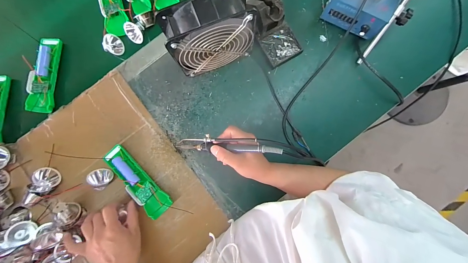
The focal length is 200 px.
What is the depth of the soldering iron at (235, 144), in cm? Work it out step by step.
Edge pixels: (175, 144), (282, 149)
Real size across the view ≈ 19.0 cm
Apparent size = √((282 − 175)² + (149 − 144)²) = 107 px
Distance from the camera = focal length × real size / apparent size = 200 × 19.0 / 107 = 35.5 cm
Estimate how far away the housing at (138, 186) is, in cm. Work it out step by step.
Edge pixels: (107, 152), (164, 212)
Real size across the view ≈ 15.6 cm
Apparent size = √((164 − 107)² + (212 − 152)²) = 83 px
Distance from the camera = focal length × real size / apparent size = 200 × 15.6 / 83 = 37.6 cm
